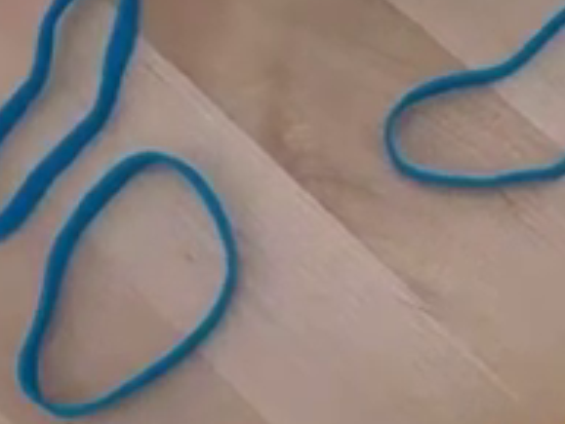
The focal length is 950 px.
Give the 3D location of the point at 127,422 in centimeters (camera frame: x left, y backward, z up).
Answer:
(3.8, -22.5, -5.1)

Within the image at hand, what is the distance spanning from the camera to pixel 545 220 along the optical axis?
0.220 metres

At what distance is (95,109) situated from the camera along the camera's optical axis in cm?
24.1

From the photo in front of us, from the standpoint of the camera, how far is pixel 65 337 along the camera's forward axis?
23.2cm

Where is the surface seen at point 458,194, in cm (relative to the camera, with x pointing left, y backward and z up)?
(-4.1, -22.5, 0.4)

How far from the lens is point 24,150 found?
0.245m

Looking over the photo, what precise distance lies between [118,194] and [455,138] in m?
0.083

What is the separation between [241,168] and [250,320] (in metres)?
0.038

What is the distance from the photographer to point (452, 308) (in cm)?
21.9

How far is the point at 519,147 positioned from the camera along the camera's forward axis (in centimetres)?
22.5

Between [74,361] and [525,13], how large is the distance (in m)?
0.137

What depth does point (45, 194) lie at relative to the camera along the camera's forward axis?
9.50 inches

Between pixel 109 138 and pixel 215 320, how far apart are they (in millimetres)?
54

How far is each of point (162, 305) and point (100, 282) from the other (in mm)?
17

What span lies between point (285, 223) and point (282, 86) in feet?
0.113

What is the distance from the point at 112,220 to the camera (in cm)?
23.7

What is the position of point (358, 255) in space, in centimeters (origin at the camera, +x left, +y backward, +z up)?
(-1.8, -22.5, -1.1)

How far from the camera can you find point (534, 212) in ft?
0.726
